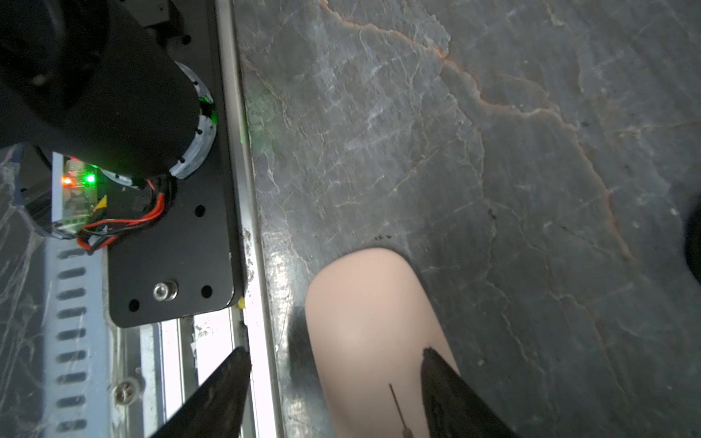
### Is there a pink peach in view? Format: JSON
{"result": false}

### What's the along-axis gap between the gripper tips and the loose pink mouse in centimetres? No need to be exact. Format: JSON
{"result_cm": 2}

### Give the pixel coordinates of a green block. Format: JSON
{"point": null}

